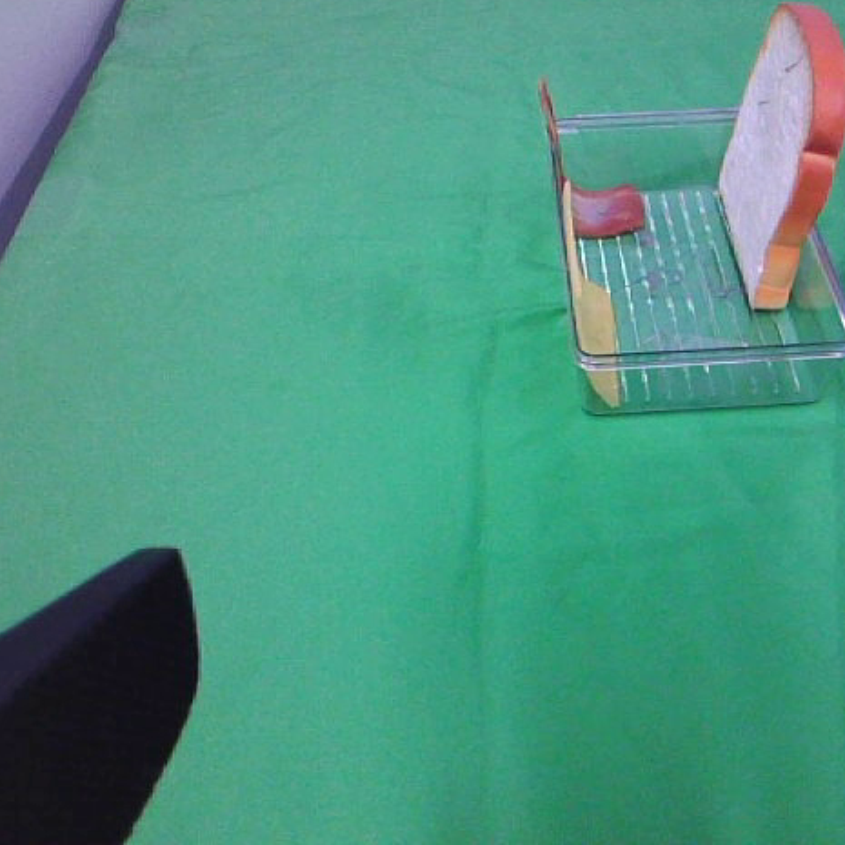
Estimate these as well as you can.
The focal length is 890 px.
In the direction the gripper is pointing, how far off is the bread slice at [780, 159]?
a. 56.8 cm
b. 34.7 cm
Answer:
b.
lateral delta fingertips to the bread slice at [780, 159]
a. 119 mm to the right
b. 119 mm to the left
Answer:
a.
